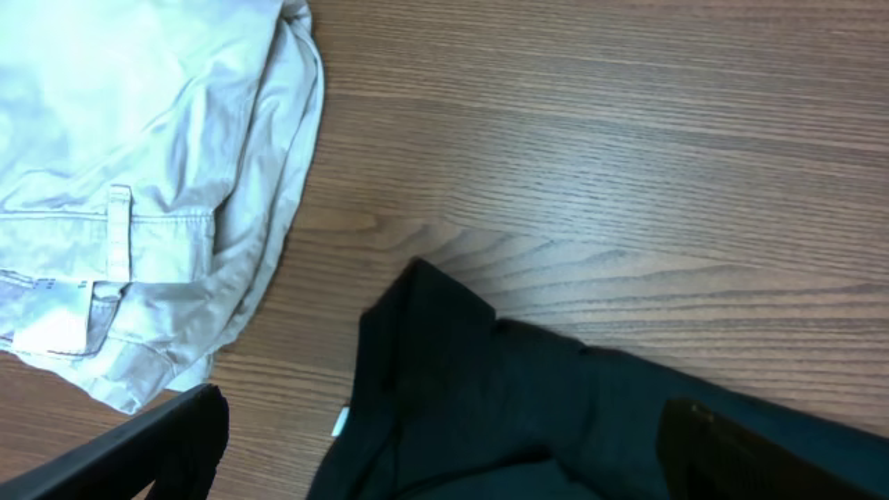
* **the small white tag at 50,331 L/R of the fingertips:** Left.
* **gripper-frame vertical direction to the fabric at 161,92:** Up.
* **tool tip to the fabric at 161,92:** 262mm.
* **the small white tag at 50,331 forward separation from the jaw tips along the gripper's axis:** 136mm.
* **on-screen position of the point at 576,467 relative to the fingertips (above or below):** Below.
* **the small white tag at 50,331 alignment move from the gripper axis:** 224mm left, 80mm down.
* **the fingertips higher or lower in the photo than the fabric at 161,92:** Lower.
